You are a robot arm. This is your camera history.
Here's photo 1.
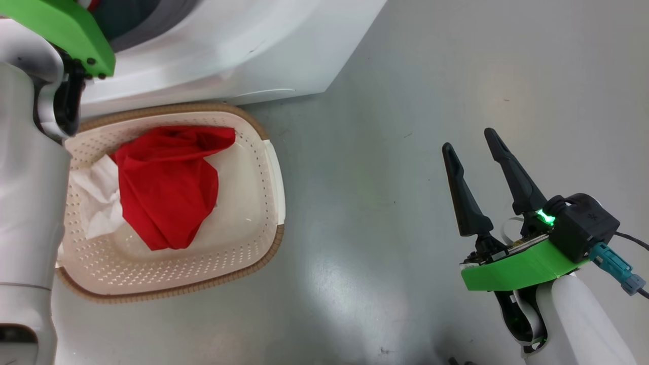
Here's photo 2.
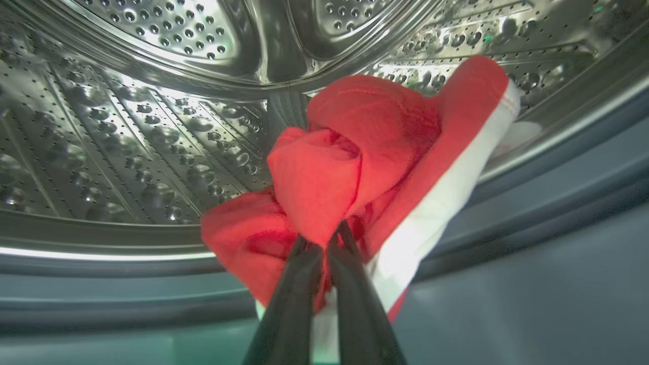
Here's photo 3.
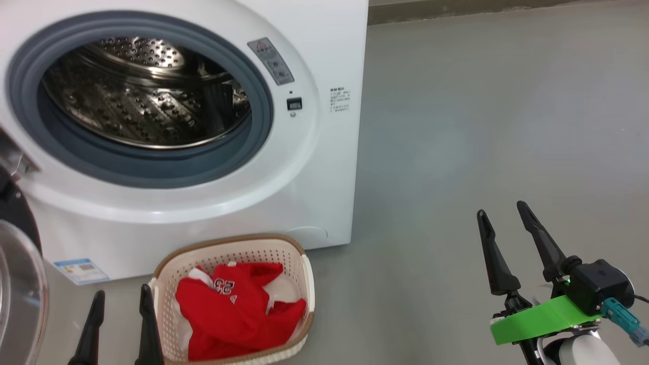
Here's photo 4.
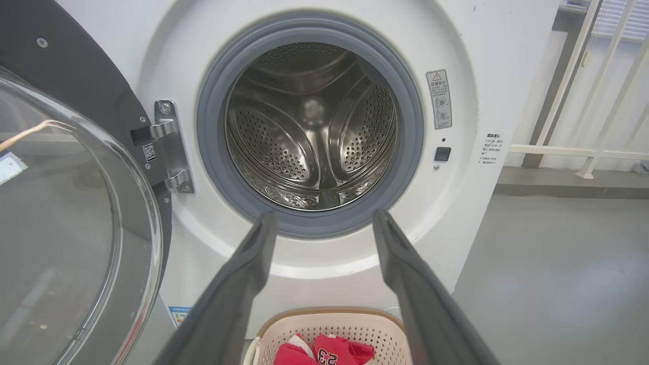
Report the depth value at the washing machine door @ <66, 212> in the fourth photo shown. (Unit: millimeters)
211 mm.
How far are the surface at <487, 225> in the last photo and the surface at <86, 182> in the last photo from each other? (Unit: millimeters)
1282 mm.
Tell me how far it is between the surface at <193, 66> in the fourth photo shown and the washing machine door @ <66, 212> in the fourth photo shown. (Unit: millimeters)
223 mm.
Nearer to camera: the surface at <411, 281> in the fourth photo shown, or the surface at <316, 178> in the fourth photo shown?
The surface at <411, 281> in the fourth photo shown.
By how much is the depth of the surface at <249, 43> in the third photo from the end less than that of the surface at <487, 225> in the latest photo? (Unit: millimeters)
774 mm.
